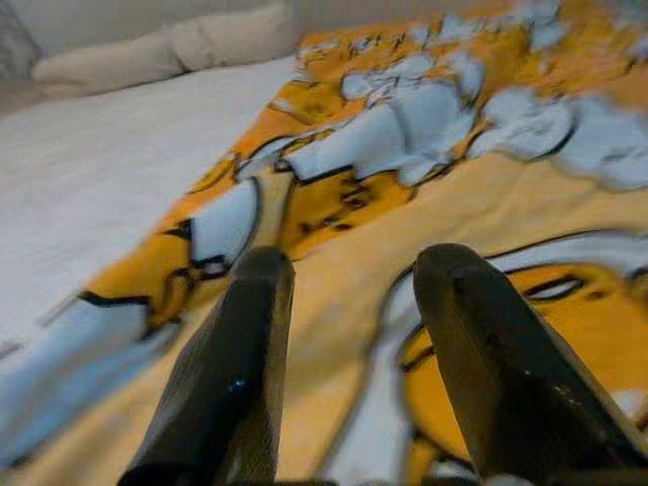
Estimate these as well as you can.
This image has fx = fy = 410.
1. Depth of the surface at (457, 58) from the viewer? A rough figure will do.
about 72 cm
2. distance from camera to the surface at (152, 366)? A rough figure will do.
about 26 cm
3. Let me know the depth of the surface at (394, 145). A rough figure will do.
about 42 cm
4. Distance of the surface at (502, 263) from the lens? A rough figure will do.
about 27 cm
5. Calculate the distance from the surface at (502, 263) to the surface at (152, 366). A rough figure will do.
about 23 cm
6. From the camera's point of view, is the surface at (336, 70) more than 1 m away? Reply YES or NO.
NO
